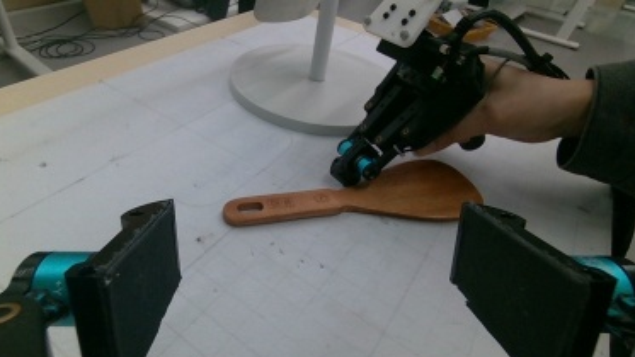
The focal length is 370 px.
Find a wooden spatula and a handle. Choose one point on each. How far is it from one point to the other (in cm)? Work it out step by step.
Wooden spatula: pixel (421, 191), depth ~ 31.8 cm
Handle: pixel (269, 208), depth ~ 28.1 cm
Gap in the image plane ~ 13.1 cm
Depth gap = 31.8 - 28.1 = 3.7 cm
Straight-line distance = sqrt(gap in the image plane**2 + depth gap**2) = sqrt(13.1**2 + 3.7**2) = 13.6 cm
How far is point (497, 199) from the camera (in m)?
0.331
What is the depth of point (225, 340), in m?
0.211
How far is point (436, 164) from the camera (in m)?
0.349
